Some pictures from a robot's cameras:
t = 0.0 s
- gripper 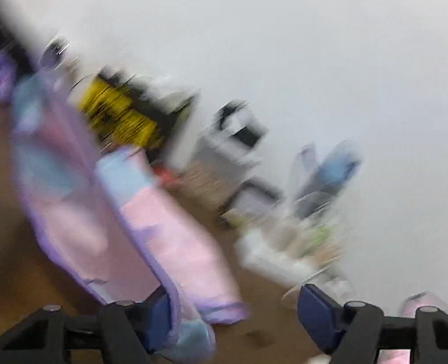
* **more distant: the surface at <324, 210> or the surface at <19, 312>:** the surface at <324, 210>
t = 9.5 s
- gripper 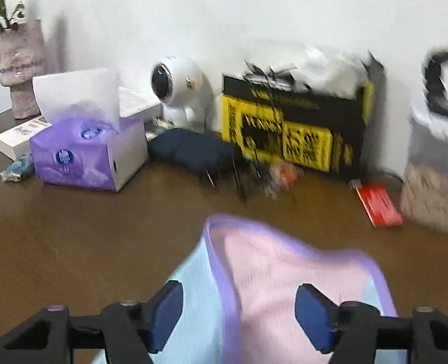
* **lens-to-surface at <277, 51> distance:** 0.370 m
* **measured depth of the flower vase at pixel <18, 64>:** 0.619 m
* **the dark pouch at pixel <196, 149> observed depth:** 0.392 m
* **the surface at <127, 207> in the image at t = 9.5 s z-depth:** 0.335 m
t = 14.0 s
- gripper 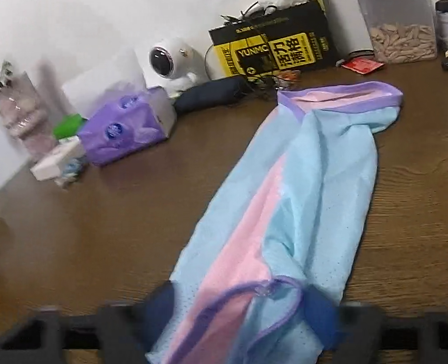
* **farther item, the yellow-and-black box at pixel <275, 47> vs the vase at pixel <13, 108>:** the vase
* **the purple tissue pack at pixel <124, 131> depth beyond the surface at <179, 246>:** 0.216 m
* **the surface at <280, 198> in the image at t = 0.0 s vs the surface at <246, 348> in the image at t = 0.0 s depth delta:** 0.388 m
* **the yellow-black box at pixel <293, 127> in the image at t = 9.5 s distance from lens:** 0.346 m
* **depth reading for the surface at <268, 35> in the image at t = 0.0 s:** 0.624 m
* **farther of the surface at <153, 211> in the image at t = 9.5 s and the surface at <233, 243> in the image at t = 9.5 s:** the surface at <153, 211> in the image at t = 9.5 s
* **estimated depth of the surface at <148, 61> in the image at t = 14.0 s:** 0.629 m
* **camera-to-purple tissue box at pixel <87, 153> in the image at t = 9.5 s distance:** 0.344 m
